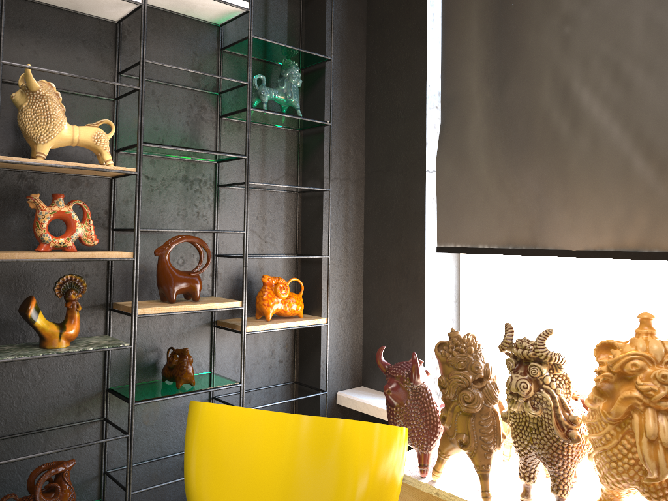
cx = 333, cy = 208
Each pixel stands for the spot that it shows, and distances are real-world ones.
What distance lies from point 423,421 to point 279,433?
0.64 metres

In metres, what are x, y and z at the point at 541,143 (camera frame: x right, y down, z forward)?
(0.85, -0.27, 2.37)

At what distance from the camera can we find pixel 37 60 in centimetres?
228

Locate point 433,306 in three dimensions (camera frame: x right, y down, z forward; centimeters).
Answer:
(50, 49, 288)

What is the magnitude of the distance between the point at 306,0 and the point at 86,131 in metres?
1.52

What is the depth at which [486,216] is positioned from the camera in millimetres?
2592

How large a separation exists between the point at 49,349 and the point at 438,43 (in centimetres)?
226

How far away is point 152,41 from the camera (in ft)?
8.52

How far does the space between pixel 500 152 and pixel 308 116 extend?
1.07m

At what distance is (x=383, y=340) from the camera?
9.95ft

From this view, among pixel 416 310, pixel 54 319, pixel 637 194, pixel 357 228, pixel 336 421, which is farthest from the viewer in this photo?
pixel 357 228

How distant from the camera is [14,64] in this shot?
78.0 inches

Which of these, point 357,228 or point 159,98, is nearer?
point 159,98

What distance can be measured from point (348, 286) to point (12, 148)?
1.71 m

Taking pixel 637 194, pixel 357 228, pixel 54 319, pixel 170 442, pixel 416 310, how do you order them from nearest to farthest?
pixel 637 194 → pixel 54 319 → pixel 170 442 → pixel 416 310 → pixel 357 228

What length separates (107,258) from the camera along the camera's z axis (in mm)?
2179

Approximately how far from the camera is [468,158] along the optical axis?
267 cm

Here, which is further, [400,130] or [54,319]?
[400,130]

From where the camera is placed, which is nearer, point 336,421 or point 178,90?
point 336,421

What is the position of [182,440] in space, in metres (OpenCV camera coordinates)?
(-0.69, 1.06, 2.64)

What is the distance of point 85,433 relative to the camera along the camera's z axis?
7.74ft

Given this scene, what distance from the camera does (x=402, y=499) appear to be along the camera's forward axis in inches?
82.6

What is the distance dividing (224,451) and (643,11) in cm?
208
